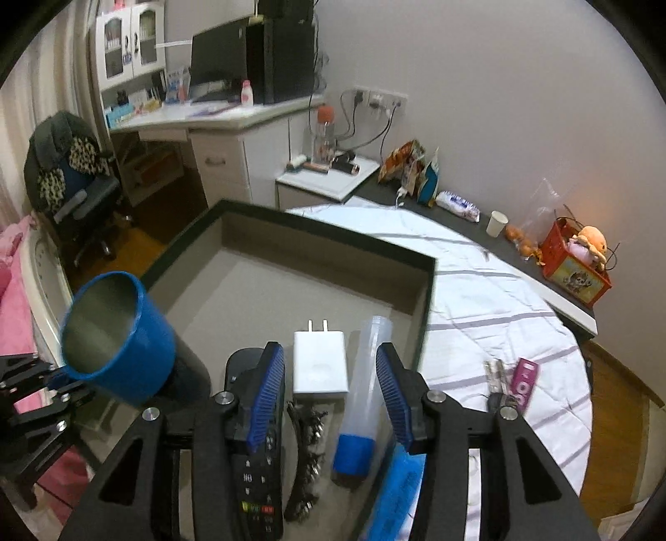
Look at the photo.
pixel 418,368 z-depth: 148 millimetres
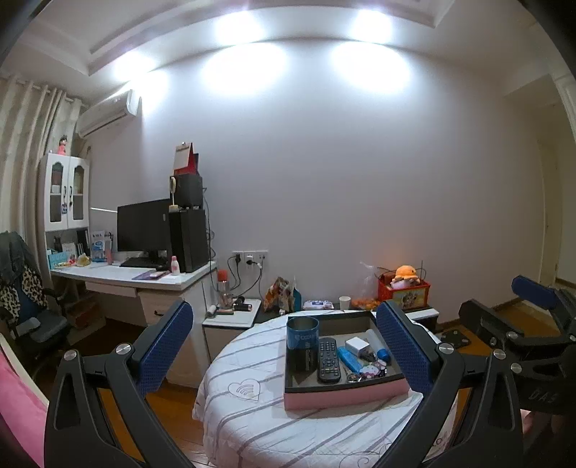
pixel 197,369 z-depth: 1026 millimetres
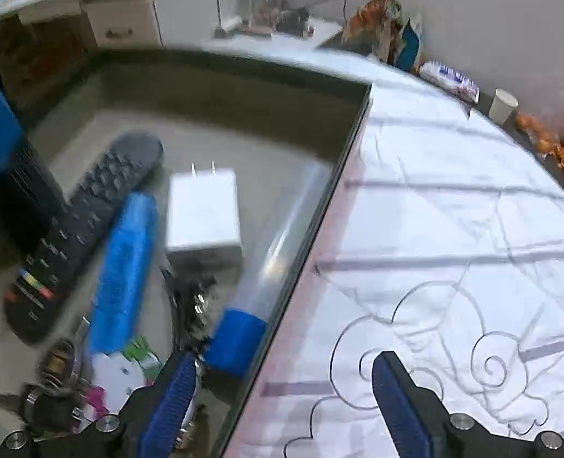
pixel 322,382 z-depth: 128 millimetres
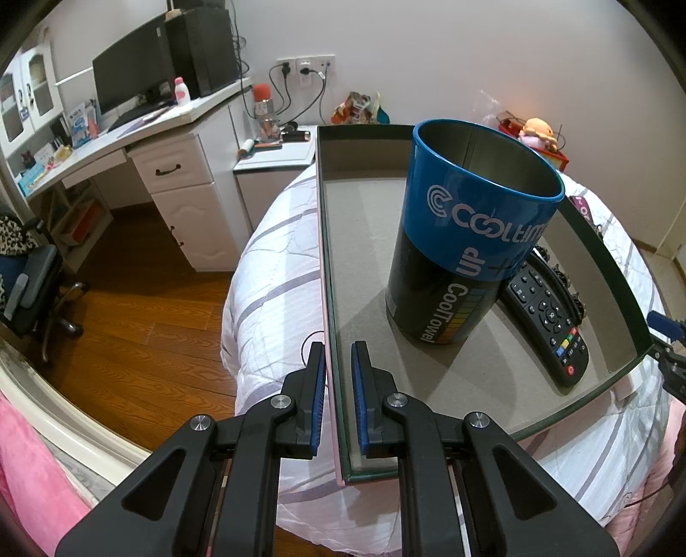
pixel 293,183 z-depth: 276 millimetres
